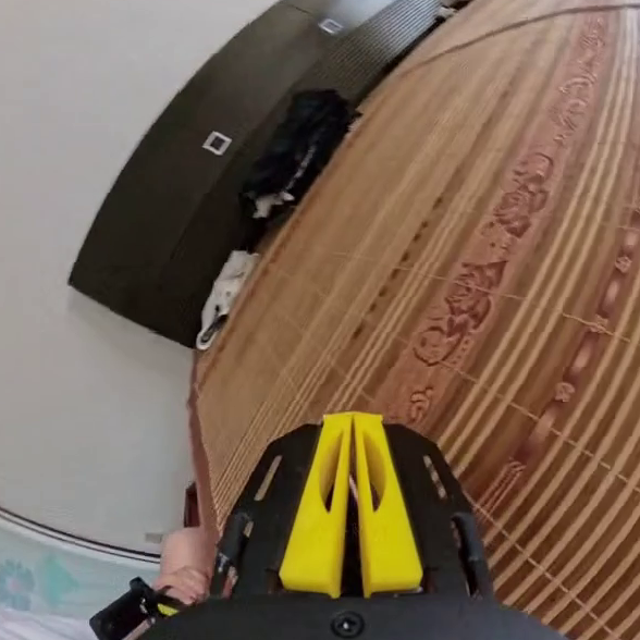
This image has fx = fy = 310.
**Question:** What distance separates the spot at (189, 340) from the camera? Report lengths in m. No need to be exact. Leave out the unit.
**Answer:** 1.6

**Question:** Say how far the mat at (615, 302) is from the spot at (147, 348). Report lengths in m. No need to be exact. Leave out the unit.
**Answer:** 1.9

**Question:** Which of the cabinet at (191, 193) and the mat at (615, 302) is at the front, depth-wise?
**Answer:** mat

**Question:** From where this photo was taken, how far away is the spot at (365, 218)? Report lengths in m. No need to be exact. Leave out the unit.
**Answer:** 0.6

